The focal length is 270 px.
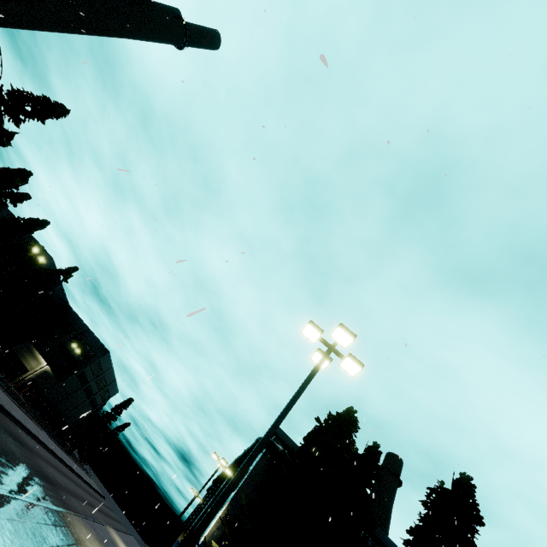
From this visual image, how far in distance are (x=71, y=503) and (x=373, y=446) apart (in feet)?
95.0

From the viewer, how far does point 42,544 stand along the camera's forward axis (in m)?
11.5

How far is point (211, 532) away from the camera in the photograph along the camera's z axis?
73.3 ft

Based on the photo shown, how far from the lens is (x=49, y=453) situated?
35.4 meters

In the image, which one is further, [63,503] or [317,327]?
[63,503]

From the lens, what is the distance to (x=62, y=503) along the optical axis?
2231 centimetres

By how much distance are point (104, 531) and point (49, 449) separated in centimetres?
1281

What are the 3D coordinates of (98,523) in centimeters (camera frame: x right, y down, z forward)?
(-1939, 2774, 3034)

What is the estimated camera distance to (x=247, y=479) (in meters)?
25.5

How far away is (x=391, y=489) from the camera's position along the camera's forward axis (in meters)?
34.8

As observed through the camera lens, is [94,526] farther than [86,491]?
No

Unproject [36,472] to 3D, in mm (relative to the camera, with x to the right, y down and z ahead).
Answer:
(-18414, 15428, 21234)

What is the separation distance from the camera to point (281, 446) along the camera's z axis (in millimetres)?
28609

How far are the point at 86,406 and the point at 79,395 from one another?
28.2 feet

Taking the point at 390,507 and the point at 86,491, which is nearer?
the point at 390,507

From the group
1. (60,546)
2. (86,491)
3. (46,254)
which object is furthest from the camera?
(46,254)

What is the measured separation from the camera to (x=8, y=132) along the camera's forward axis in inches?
1732

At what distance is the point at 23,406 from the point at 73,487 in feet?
42.3

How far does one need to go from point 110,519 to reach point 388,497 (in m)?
50.8

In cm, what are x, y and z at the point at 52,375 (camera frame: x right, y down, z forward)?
(-4160, 1923, 5150)

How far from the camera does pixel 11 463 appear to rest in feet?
54.7

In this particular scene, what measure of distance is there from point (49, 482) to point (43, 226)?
3946cm

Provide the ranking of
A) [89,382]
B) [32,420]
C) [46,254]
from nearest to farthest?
[32,420], [46,254], [89,382]
